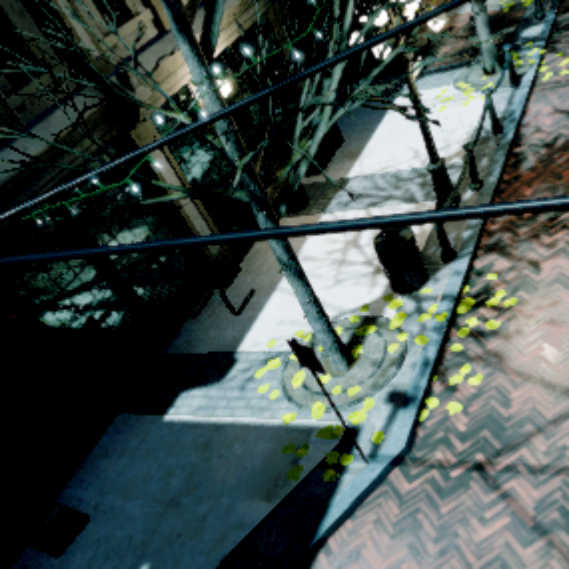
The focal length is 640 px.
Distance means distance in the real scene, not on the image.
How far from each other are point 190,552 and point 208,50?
17.7 feet

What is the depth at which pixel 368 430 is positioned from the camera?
7.71 m

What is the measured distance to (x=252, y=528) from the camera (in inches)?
288

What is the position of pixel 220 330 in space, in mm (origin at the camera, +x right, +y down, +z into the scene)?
(-962, 812, 10923)

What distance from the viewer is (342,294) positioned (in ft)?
33.6

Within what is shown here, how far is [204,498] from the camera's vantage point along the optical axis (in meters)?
8.06

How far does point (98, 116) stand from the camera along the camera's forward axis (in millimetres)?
10202

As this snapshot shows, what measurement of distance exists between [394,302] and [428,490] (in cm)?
333

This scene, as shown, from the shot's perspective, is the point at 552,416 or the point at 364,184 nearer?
the point at 552,416

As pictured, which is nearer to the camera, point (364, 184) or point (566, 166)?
point (566, 166)

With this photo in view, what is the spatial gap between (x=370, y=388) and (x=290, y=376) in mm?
1369

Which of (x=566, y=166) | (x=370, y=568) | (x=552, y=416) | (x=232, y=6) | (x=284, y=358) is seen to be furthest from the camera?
(x=232, y=6)

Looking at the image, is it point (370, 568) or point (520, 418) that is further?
point (520, 418)

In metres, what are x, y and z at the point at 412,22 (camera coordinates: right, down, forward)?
(0.50, -0.97, 2.48)

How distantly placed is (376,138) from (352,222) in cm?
1342

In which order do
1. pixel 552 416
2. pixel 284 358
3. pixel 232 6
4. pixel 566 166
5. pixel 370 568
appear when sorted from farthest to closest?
pixel 232 6 → pixel 566 166 → pixel 284 358 → pixel 552 416 → pixel 370 568

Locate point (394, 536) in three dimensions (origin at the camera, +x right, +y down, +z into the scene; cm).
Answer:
(117, 271, 652)

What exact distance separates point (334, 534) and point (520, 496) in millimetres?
2110

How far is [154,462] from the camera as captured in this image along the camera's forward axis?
9.02 metres

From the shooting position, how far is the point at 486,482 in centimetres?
651

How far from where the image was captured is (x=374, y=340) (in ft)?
29.4

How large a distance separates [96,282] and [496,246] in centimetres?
605

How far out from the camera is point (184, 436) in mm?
9172
